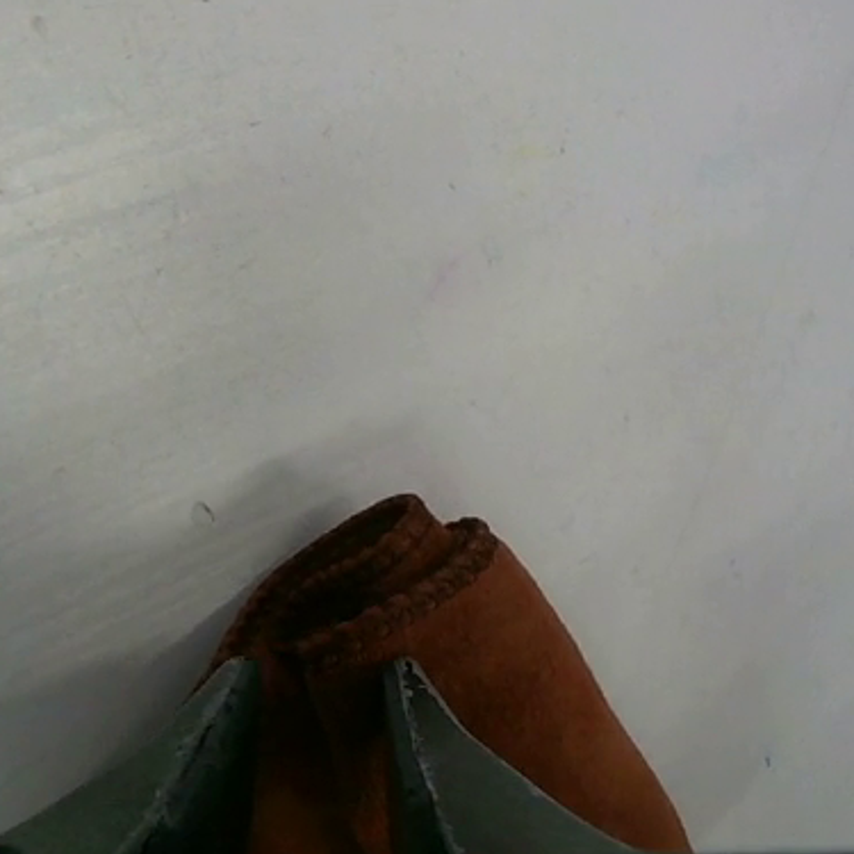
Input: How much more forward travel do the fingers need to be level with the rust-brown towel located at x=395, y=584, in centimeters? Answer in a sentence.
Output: The along-axis distance from the fingertips to the rust-brown towel located at x=395, y=584 works out to 2.2 cm.
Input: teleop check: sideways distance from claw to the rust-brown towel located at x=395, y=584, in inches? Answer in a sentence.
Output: Relative to the jaws, the side-to-side position of the rust-brown towel located at x=395, y=584 is 0.5 in right.
